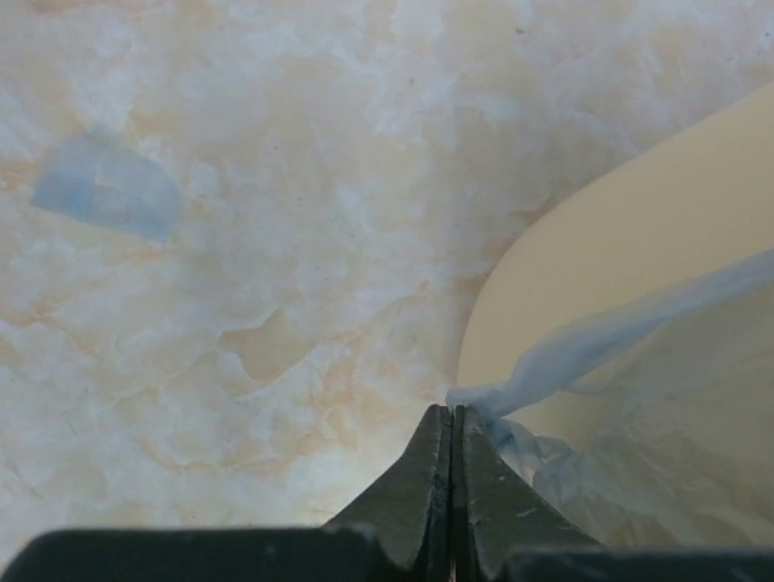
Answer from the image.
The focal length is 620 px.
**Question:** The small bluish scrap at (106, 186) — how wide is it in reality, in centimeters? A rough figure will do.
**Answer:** Roughly 4 cm.

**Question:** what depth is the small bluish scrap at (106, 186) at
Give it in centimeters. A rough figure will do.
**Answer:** The depth is 27 cm.

